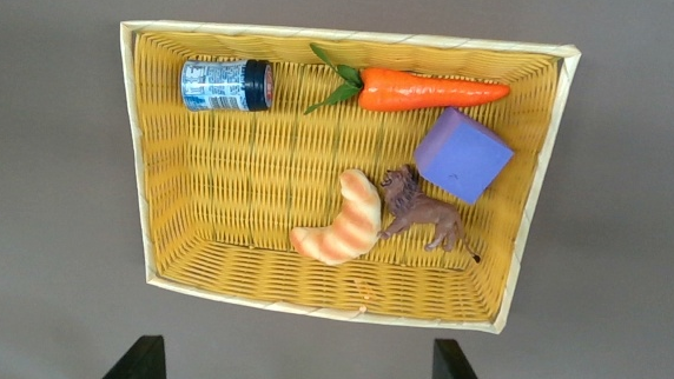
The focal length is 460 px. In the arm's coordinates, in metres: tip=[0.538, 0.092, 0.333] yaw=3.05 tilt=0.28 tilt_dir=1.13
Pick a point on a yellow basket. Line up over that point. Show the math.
Yellow basket: at (319, 305)
Where the gripper would land: (350, 124)
Gap right in the picture: about -0.029 m
Gap up in the picture: about -0.186 m
Picture right, in the arm's axes = (cos(yaw), sin(yaw)) = (cos(3.05), sin(3.05)) = (-0.996, 0.091)
Picture up, in the arm's axes = (-sin(yaw), cos(yaw)) = (-0.091, -0.996)
Move = gap right * picture right + gap up * picture up = -0.029 * (-0.996, 0.091) + (-0.186) * (-0.091, -0.996) = (0.046, 0.183) m
Goal = tip + move = (0.538, 0.092) + (0.046, 0.183) = (0.584, 0.275) m
Distance to move = sqrt(0.046^2 + 0.183^2) = 0.189 m
Lined up already (within 0.02 m)? 0.189 >= 0.02, so no
